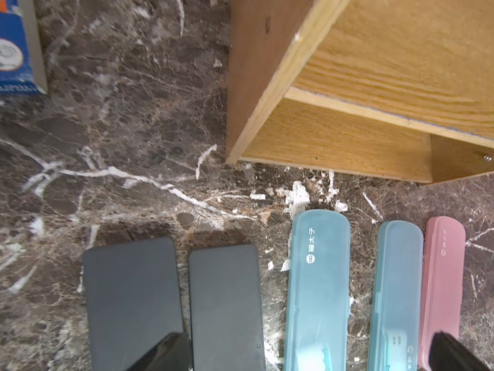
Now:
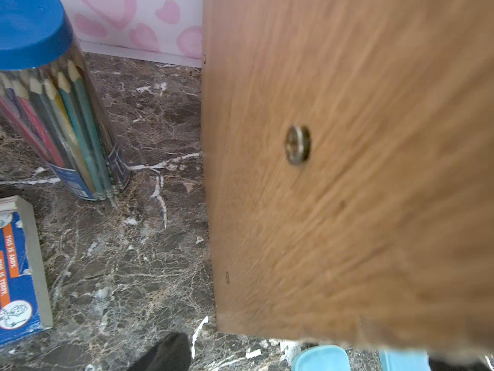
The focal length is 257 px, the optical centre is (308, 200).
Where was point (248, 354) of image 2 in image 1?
[253, 195]
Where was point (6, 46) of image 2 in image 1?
out of view
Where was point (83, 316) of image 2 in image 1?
[81, 95]
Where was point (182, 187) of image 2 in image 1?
out of view
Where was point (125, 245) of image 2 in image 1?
[133, 37]
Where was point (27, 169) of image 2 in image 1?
out of view
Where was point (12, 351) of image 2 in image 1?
[1, 102]
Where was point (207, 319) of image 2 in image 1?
[216, 147]
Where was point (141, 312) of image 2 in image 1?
[147, 115]
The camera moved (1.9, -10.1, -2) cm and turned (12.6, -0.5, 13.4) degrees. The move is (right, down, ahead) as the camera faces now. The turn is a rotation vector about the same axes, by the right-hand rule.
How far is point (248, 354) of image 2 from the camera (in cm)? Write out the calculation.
Match in image 1: (253, 195)
Lens distortion: small, but non-square pixels can throw off triangulation
Estimated depth ≈ 31.2 cm
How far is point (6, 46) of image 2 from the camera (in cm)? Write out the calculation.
Match in image 1: out of view, so can't triangulate
Estimated depth ≈ 15.0 cm
